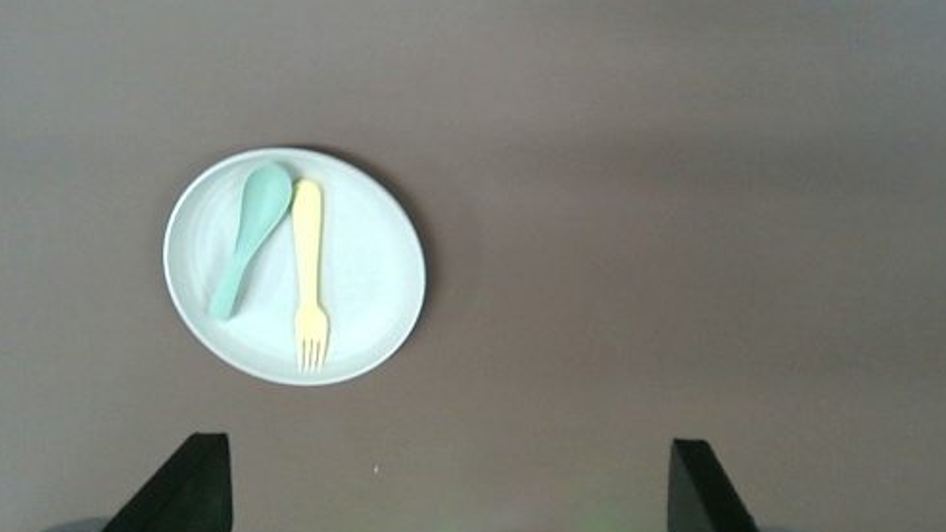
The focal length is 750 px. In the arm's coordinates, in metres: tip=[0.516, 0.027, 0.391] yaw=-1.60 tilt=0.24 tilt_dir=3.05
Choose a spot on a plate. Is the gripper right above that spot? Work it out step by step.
Plate: at (371, 279)
Spot straight below the gripper: (492, 109)
Gap right in the image ≈ -0.097 m
Gap up in the image ≈ -0.135 m
Image right, in the arm's axes = (cos(yaw), sin(yaw)) = (cos(-1.60), sin(-1.60)) = (-0.029, -1.000)
Image up, in the arm's axes = (-sin(yaw), cos(yaw)) = (1.000, -0.029)
Move = gap right × image right + gap up × image up = -0.097 × (-0.029, -1.000) + (-0.135) × (1.000, -0.029) = (-0.132, 0.101) m
Target = tip + move = (0.516, 0.027) + (-0.132, 0.101) = (0.384, 0.128) m
Distance to move = √((-0.132)² + 0.101²) = 0.166 m
Lined up (within 0.02 m)? 0.166 ≥ 0.02, so no
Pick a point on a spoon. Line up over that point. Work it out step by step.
Spoon: at (269, 187)
Spot straight below the gripper: (492, 109)
Gap right in the image ≈ -0.165 m
Gap up in the image ≈ -0.055 m
Image right, in the arm's axes = (cos(yaw), sin(yaw)) = (cos(-1.60), sin(-1.60)) = (-0.029, -1.000)
Image up, in the arm's axes = (-sin(yaw), cos(yaw)) = (1.000, -0.029)
Move = gap right × image right + gap up × image up = -0.165 × (-0.029, -1.000) + (-0.055) × (1.000, -0.029) = (-0.050, 0.167) m
Target = tip + move = (0.516, 0.027) + (-0.050, 0.167) = (0.466, 0.194) m
Distance to move = √((-0.050)² + 0.167²) = 0.174 m
Lined up to begin with (within 0.02 m)? 0.174 ≥ 0.02, so no
